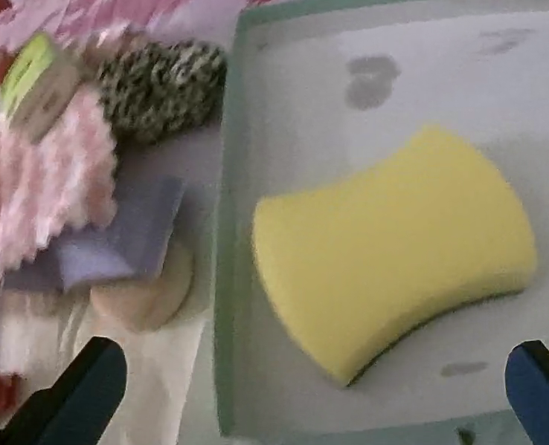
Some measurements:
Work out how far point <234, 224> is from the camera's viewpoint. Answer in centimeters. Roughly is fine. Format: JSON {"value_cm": 20}
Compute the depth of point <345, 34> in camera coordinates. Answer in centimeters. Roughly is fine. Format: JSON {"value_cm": 26}
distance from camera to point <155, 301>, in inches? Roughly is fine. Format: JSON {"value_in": 7}
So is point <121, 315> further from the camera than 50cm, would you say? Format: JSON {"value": false}
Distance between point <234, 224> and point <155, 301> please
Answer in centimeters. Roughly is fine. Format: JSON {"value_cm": 5}
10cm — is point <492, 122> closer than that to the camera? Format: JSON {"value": false}
